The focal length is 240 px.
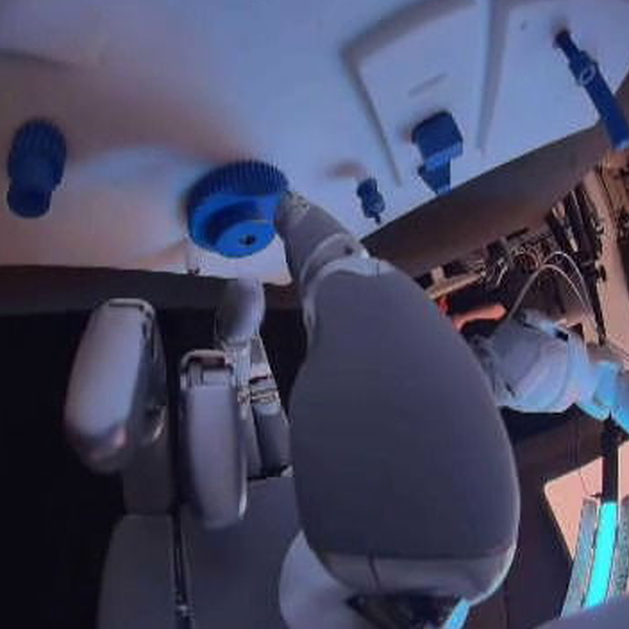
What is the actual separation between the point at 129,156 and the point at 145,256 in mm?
74

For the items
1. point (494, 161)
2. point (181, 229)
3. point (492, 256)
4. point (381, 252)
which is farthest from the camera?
point (492, 256)

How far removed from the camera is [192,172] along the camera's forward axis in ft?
0.32

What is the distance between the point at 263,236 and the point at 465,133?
139mm

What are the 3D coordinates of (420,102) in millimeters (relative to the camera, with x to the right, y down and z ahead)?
(51, -81, 92)

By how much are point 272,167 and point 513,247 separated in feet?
4.65

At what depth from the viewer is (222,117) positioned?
78mm

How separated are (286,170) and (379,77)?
6.2 cm

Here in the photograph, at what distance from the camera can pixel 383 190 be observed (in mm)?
172

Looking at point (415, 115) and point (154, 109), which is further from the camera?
point (415, 115)

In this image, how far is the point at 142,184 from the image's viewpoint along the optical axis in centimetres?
8.6

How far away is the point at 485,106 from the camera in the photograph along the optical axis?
100 millimetres

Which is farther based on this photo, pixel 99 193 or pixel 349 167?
pixel 349 167

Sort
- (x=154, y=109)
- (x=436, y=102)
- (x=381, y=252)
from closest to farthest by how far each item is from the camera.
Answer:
(x=154, y=109)
(x=436, y=102)
(x=381, y=252)

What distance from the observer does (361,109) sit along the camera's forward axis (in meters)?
0.10

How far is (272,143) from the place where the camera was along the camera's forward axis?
101 millimetres

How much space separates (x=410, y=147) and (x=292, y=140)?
7.0cm

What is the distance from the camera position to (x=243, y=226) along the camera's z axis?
119 millimetres

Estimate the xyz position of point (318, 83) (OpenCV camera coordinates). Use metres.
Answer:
(0.003, -0.074, 0.080)

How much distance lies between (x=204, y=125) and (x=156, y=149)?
0.83 inches

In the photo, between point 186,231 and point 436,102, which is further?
point 186,231

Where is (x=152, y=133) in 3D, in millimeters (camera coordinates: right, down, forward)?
(-60, -56, 69)

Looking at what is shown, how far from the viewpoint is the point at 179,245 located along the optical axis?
0.459ft
